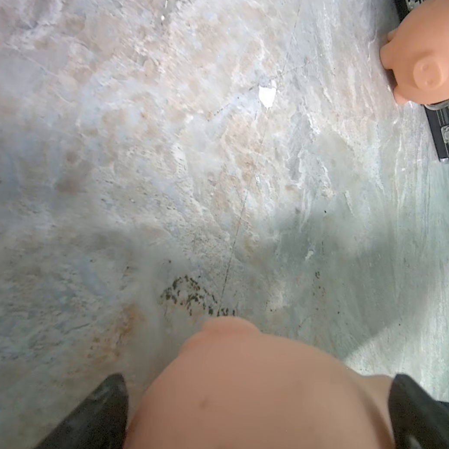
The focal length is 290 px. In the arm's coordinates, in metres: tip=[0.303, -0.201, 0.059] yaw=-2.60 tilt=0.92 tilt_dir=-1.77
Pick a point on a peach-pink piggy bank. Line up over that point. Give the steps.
Peach-pink piggy bank: pixel (440, 55)
Spot straight below the gripper: (175, 350)
Offset right in the image ≈ 0.273 m
Offset up in the image ≈ 0.249 m
Image right, in the arm's axes = (cos(yaw), sin(yaw)) = (cos(-2.60), sin(-2.60)) = (-0.857, -0.516)
Image up, in the arm's axes = (-sin(yaw), cos(yaw)) = (0.516, -0.857)
Move = offset right × image right + offset up × image up = 0.273 × (-0.857, -0.516) + 0.249 × (0.516, -0.857) = (-0.105, -0.354) m
New position = tip + move = (0.303, -0.201) + (-0.105, -0.354) = (0.198, -0.555) m
Length of the move = √((-0.105)² + (-0.354)²) = 0.369 m
Lined up before the move (within 0.02 m)? 0.369 ≥ 0.02, so no
